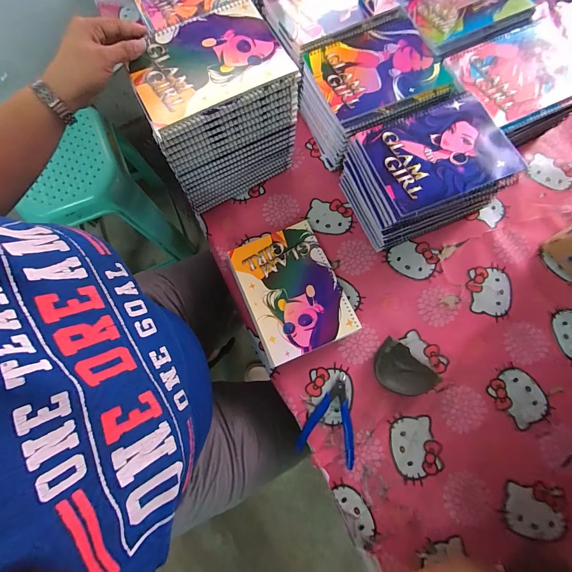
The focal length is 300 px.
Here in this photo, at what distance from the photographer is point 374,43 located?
0.493 meters

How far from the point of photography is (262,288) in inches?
19.31

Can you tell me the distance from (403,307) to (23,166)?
579mm

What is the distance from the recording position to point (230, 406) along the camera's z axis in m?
0.512

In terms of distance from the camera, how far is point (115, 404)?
0.223 m

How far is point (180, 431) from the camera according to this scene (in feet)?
0.873

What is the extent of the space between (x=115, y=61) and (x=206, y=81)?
115 millimetres

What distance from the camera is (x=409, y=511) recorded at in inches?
18.40

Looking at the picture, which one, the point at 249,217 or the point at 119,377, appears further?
the point at 249,217

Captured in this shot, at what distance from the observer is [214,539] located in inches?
42.19

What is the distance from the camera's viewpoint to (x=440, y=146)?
0.458m

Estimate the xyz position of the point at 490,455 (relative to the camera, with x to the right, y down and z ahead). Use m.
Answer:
(0.286, 0.237, 0.485)

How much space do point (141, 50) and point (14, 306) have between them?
361mm

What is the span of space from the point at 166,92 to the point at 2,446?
0.390 m

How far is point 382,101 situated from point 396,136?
0.065 meters

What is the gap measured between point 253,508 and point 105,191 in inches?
44.84

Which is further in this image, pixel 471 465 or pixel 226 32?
pixel 471 465

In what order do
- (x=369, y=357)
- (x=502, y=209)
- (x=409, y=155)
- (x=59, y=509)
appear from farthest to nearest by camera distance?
(x=502, y=209) > (x=369, y=357) > (x=409, y=155) > (x=59, y=509)

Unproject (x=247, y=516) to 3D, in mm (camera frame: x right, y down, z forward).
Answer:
(-143, 786, 1109)

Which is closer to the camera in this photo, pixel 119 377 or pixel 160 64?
pixel 119 377

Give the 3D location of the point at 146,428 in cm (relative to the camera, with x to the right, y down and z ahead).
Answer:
(-11.1, 11.1, 23.9)

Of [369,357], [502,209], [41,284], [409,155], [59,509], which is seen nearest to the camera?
[59,509]

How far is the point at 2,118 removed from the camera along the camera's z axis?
11.80 inches
